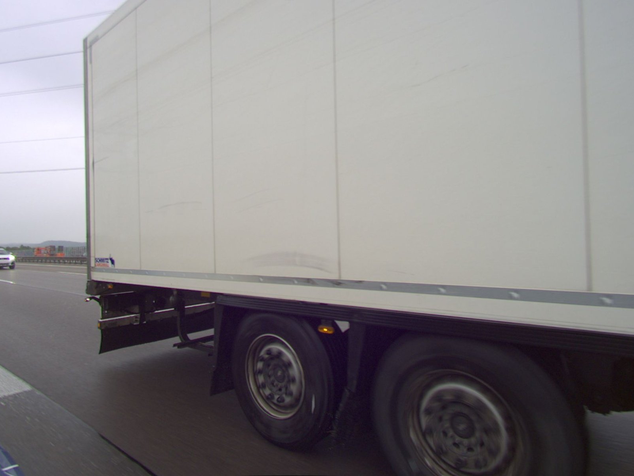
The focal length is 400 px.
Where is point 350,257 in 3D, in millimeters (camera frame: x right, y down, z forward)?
(191, 110, 2315)

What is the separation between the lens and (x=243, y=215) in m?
2.83

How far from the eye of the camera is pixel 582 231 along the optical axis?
1640mm

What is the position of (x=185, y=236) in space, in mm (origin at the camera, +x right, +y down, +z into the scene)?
(-1140, -14, 3351)

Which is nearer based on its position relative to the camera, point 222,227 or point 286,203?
point 286,203

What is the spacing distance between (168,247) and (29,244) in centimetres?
351

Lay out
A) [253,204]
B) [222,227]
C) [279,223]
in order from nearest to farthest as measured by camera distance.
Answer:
1. [279,223]
2. [253,204]
3. [222,227]

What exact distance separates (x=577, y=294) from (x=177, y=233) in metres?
2.90

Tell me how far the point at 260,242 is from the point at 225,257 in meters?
0.39

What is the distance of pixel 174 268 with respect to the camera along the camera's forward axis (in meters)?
3.43

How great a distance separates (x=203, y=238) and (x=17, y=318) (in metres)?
8.09

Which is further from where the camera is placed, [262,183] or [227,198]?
[227,198]

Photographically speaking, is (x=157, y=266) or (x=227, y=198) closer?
(x=227, y=198)

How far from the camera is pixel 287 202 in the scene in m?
2.59

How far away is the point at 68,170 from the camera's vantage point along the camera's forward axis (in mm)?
4894

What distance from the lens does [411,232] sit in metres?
2.10

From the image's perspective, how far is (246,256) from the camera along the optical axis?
2.88m

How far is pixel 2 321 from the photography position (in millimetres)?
8410

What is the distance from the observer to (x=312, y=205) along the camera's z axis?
248 cm

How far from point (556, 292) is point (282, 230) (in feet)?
5.09

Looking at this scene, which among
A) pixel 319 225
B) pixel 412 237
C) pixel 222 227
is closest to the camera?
pixel 412 237

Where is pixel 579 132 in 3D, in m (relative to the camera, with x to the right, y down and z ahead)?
(1.07, -0.42, 1.68)

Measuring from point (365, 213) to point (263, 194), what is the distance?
78 cm
